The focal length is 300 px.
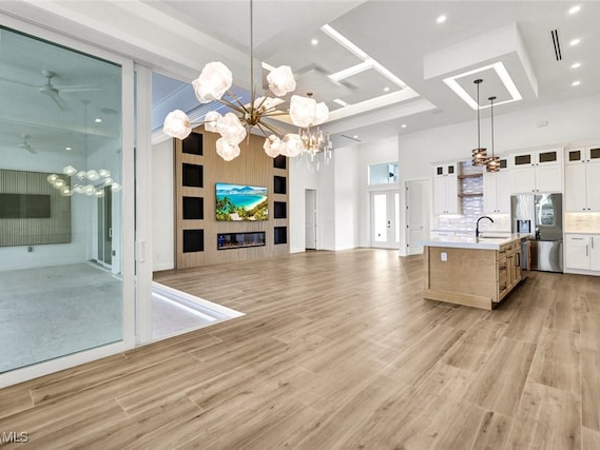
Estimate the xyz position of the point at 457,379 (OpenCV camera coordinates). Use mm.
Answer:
(1153, 1140, 2247)

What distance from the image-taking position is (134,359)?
260 cm

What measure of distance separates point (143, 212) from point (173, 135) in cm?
88

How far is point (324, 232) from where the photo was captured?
1157 cm

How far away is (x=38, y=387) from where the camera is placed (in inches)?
85.1

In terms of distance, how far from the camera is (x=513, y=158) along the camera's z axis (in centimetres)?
692

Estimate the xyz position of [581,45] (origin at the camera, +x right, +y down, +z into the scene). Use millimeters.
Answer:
(4239, -2704, 4649)

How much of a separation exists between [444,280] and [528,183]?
4.17 meters

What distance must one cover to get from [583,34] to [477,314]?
4272 mm

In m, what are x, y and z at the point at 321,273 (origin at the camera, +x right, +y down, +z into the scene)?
(0.45, 1.05, 6.54)

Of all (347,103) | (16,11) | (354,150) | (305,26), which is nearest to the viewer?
(16,11)

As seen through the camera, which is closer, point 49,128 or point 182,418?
point 182,418

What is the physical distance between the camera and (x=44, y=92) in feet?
7.84

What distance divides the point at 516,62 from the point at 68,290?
627 centimetres

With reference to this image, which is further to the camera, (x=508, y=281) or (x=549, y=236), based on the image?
(x=549, y=236)

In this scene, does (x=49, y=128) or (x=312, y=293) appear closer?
(x=49, y=128)

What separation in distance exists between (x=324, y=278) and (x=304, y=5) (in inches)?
173

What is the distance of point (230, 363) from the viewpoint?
2.53 m

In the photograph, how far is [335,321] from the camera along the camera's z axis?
11.4ft

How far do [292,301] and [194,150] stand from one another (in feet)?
17.6

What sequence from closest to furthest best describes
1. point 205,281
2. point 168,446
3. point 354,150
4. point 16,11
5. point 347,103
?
point 168,446
point 16,11
point 205,281
point 347,103
point 354,150

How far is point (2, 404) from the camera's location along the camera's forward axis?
196 cm

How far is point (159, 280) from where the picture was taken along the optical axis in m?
5.92
